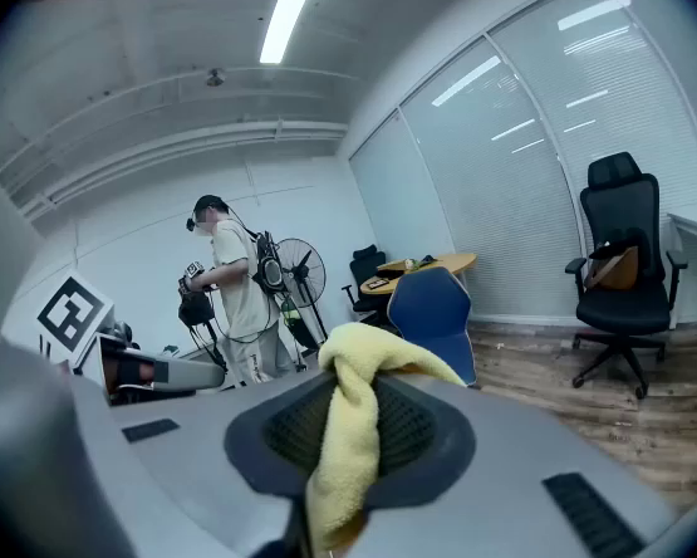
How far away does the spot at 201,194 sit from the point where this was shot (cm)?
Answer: Around 180.3cm.
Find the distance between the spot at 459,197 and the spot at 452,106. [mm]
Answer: Just about 801mm.
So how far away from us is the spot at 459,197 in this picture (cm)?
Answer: Depth: 141.8cm.
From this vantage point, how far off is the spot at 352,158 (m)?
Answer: Depth: 2.374m.
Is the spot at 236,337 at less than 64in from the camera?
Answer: yes
